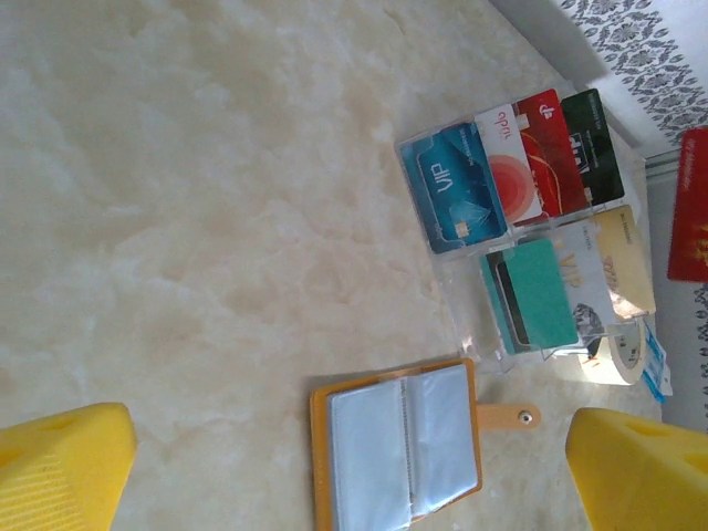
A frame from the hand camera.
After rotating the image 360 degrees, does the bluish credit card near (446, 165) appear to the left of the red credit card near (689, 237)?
yes
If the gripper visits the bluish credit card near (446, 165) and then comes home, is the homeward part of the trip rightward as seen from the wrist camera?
no
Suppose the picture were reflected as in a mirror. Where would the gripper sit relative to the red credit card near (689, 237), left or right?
right
